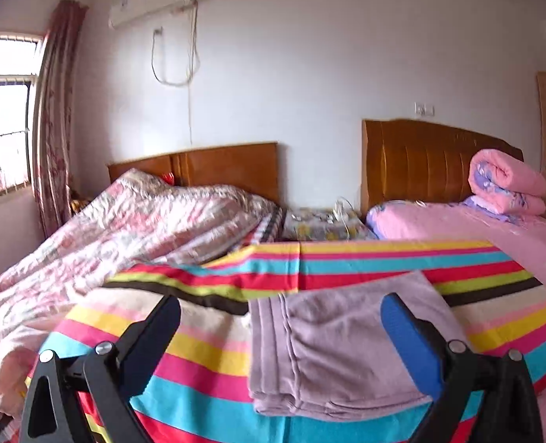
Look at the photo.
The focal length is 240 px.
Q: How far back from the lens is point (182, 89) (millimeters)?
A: 1622
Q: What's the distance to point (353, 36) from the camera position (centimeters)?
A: 138.9
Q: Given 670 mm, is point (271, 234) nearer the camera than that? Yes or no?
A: no
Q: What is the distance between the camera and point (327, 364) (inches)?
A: 9.9
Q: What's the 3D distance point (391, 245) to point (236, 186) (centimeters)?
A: 134.3
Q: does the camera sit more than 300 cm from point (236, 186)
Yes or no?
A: no
